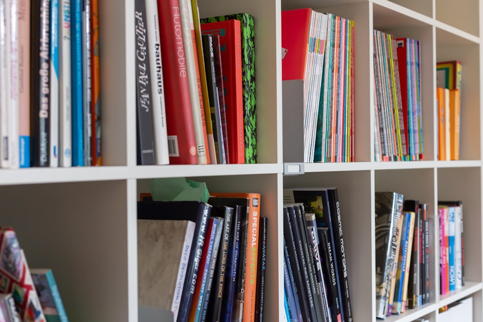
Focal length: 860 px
**The red book at (231, 82): how long? Tell me briefly.**
0.29 metres or so.

**The green patterned book at (246, 80) length? Tell me briefly.**
0.31 metres, roughly.

**Length of the straight line joining the orange book at (441, 124) and the red book at (231, 82)? Tell me briefly.**
I get 0.97 metres.

**Which lies at the greater depth: the red book at (231, 82) or the orange book at (441, 124)? Tell me briefly.**
Looks like the orange book.

